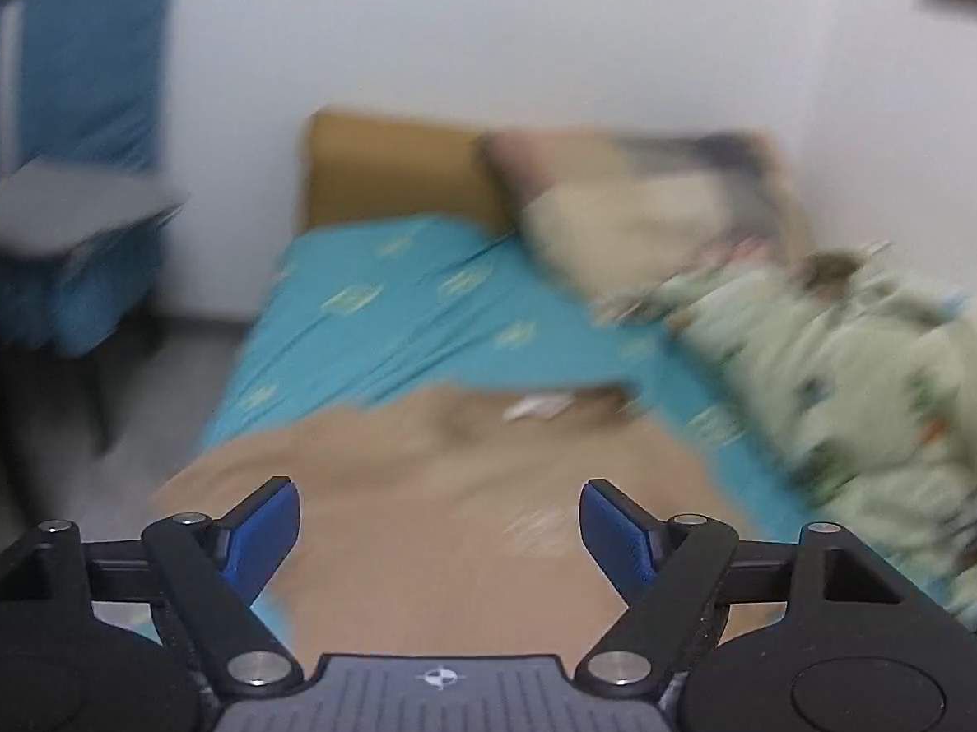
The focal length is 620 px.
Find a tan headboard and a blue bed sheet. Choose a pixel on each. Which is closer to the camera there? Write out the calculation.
Tan headboard: at (369, 164), depth ≈ 108.1 cm
Blue bed sheet: at (374, 312), depth ≈ 82.0 cm
Compare the depths: 82.0 < 108.1
Closer: blue bed sheet
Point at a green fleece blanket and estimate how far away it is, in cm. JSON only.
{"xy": [895, 401], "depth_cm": 53.4}
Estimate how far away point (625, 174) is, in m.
1.042
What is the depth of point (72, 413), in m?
1.112
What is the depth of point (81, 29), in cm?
96.9
